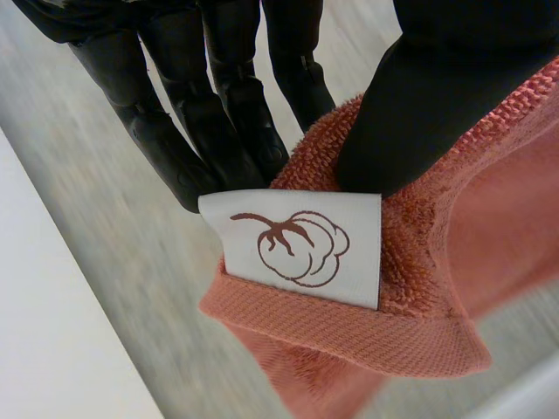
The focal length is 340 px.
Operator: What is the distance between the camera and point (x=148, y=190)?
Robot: Around 0.403 meters
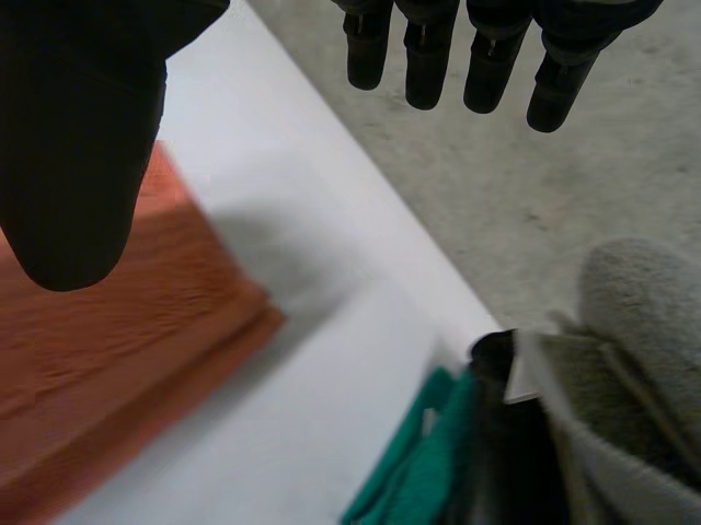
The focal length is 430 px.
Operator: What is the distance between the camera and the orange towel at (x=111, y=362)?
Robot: Around 0.138 meters
